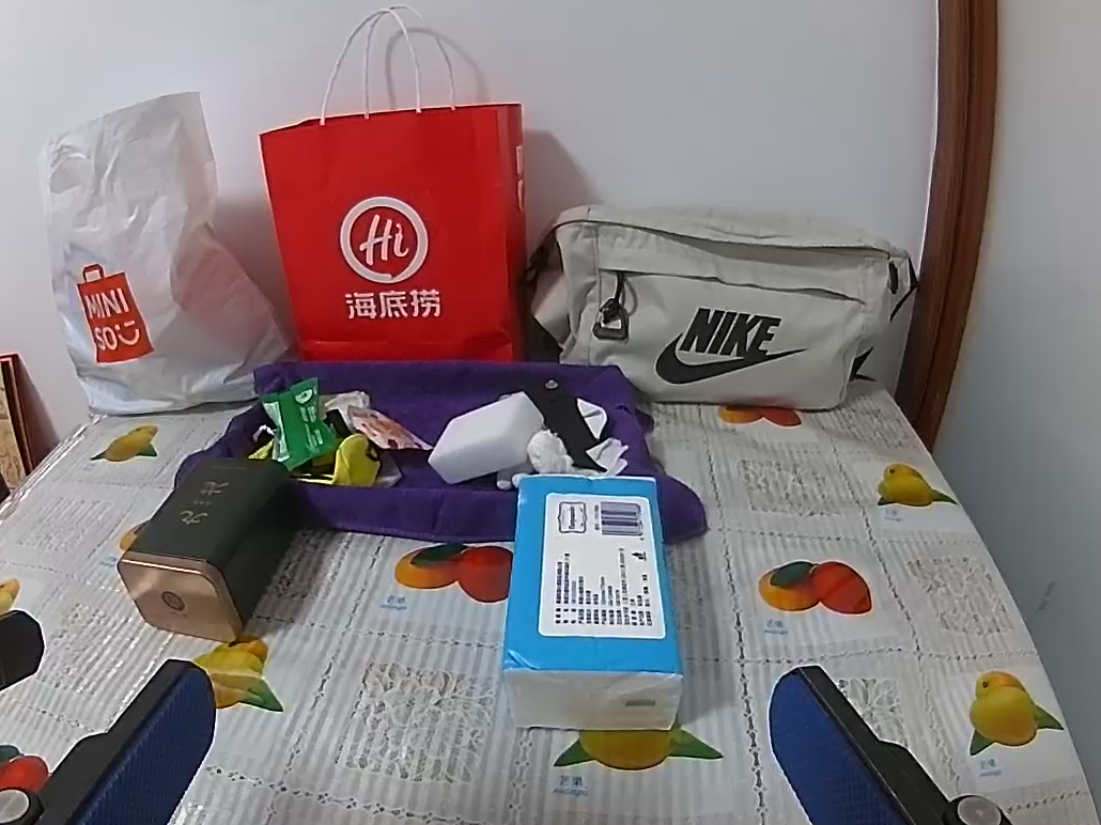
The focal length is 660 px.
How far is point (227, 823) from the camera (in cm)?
29.1
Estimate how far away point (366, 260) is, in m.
0.595
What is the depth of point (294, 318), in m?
0.651
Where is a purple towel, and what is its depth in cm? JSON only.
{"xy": [417, 507], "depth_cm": 46.1}
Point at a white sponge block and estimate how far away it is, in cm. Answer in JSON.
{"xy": [486, 442], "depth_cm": 48.2}
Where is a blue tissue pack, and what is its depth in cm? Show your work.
Location: (593, 597)
Opposite edges: (506, 602), (673, 602)
Size in pixels = 673 − 506 = 167 px
True size ≈ 8.9 cm
Distance = focal length × true size / size in pixels = 660 × 8.9 / 167 = 35.2 cm
